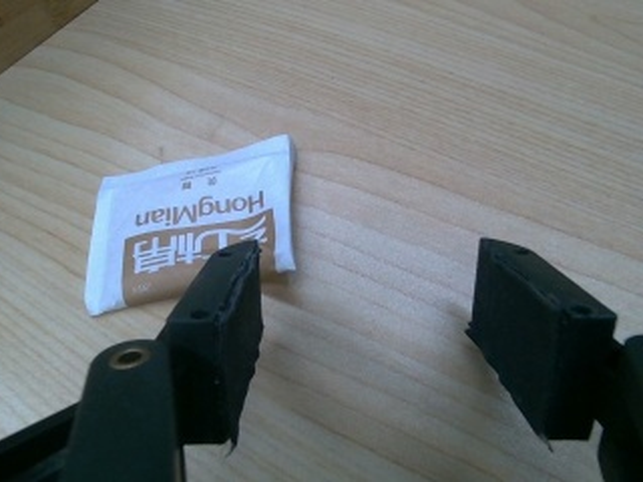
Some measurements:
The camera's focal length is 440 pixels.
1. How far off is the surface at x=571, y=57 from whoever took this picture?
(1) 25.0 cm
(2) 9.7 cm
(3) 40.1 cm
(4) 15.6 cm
4
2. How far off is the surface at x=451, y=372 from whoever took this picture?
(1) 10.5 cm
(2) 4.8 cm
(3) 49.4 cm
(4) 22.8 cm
1
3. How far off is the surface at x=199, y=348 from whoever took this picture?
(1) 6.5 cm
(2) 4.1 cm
1
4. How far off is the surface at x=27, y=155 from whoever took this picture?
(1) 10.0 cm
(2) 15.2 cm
2
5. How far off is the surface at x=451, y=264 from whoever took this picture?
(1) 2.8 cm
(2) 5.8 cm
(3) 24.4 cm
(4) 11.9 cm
4
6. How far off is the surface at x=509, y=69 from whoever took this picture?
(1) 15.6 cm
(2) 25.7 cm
1
